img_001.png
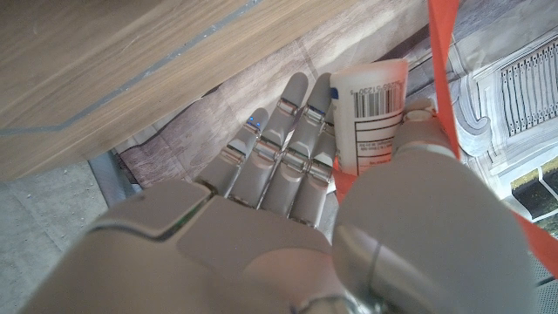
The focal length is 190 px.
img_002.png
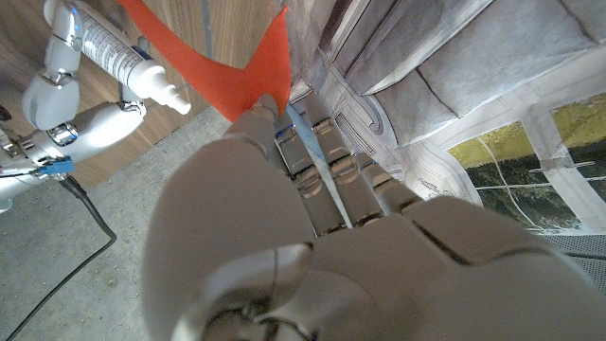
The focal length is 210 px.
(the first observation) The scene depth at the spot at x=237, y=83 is 20.5 in.
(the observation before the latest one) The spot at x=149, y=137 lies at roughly 22.9 in from the camera.
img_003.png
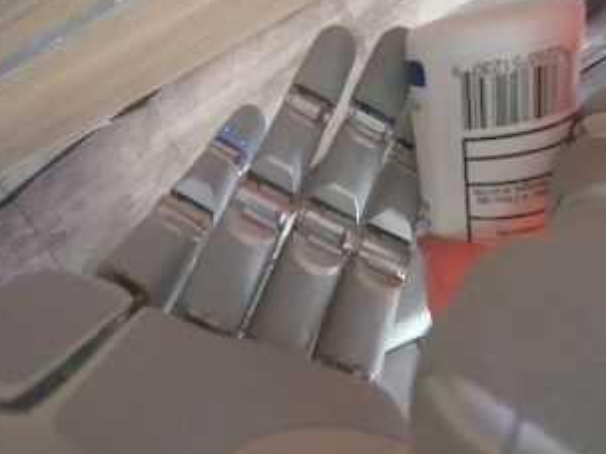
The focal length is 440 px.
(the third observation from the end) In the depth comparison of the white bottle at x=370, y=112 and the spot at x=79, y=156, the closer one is the white bottle at x=370, y=112.
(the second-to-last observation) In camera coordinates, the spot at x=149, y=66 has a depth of 9.0 in.
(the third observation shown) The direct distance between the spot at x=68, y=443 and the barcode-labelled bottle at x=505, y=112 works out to 3.7 in.
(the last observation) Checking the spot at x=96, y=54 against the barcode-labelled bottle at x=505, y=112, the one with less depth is the barcode-labelled bottle at x=505, y=112.
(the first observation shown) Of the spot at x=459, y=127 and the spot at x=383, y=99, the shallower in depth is the spot at x=383, y=99.
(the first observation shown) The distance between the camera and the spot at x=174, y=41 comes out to 9.5 in.
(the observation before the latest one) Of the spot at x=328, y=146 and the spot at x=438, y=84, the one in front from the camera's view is the spot at x=328, y=146.
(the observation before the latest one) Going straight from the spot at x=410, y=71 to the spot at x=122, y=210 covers 36.9 in.
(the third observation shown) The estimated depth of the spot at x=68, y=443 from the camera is 2.2 in.
